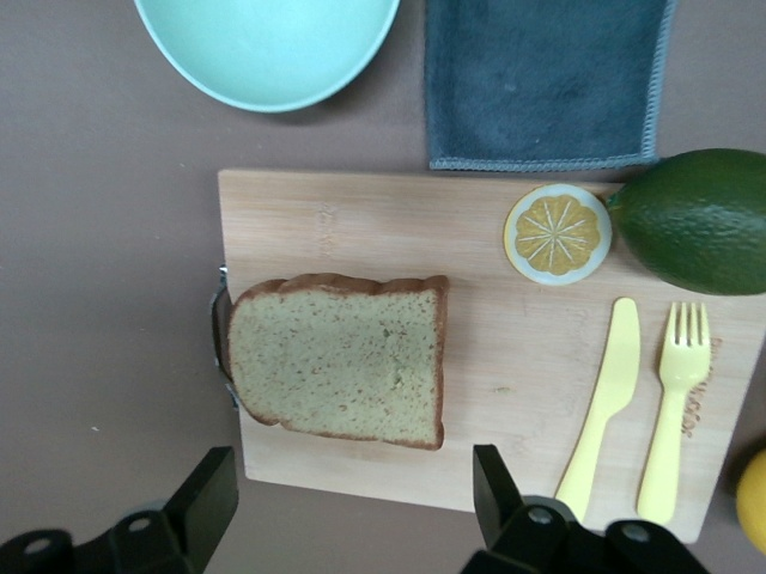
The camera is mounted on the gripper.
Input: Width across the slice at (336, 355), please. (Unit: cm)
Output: Approximately 13.8 cm.
